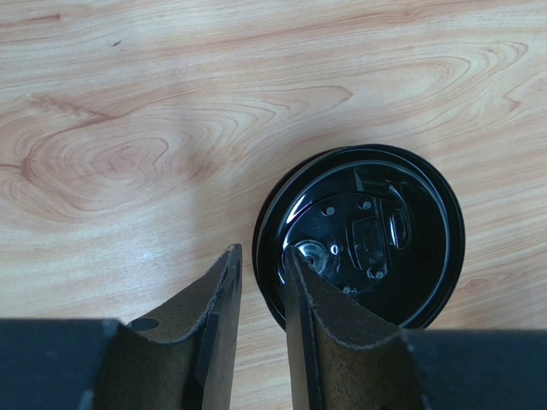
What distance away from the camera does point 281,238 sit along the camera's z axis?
152mm

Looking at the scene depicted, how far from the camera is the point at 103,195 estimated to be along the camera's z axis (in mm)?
164

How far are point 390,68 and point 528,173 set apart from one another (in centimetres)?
9.5

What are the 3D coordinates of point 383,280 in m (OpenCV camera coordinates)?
(0.050, 0.035, 0.170)

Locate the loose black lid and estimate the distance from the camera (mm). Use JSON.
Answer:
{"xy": [375, 230], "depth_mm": 165}

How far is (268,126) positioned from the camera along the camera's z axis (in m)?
0.171

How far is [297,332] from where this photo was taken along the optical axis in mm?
83

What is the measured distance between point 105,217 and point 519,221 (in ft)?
0.694

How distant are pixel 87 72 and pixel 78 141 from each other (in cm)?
3.0

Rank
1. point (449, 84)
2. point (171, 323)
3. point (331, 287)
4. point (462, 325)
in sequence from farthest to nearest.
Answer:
point (462, 325) → point (449, 84) → point (331, 287) → point (171, 323)

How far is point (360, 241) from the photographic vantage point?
0.165 metres

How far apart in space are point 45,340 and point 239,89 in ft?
0.492

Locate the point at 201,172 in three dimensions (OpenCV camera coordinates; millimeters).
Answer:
(-33, -15, 169)

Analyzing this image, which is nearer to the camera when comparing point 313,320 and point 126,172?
point 313,320

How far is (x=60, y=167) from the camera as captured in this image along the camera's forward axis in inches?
6.26

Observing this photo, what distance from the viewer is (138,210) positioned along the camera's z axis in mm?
167

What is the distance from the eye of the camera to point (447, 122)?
7.30 inches

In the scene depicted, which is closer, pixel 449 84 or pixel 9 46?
pixel 9 46
